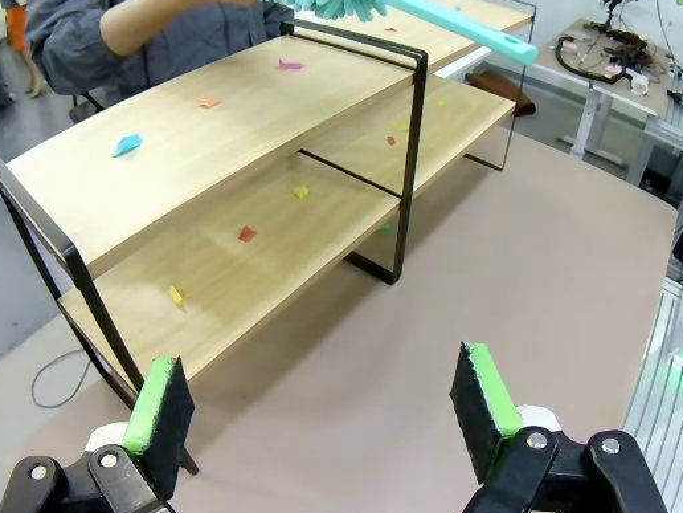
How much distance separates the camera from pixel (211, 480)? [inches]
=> 19.8in
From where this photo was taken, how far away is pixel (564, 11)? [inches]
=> 117.7in
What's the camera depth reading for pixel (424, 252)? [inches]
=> 30.9in
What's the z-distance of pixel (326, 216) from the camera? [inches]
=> 23.4in
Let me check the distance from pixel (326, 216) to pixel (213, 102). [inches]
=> 8.5in
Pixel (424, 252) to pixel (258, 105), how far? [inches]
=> 17.2in
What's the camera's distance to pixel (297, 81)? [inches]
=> 18.4in
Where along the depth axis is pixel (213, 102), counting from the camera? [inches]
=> 17.0in
